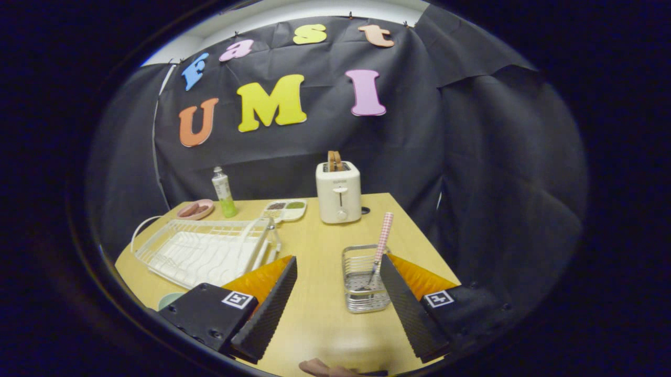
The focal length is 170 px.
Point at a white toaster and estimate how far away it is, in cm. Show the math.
Location: (338, 184)
Edges: (317, 193), (360, 191)
Apparent size = sqrt((360 - 317)**2 + (193 - 191)**2) = 43 px
Physical size ~ 11.9 cm
Depth = focal length * physical size / apparent size = 170 * 11.9 / 43 = 47.0 cm
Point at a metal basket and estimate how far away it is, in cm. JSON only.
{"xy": [369, 300], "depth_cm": 21.3}
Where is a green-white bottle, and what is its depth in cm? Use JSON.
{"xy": [220, 179], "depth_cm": 50.4}
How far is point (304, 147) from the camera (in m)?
0.71
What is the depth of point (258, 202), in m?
0.71
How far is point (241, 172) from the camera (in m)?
0.72
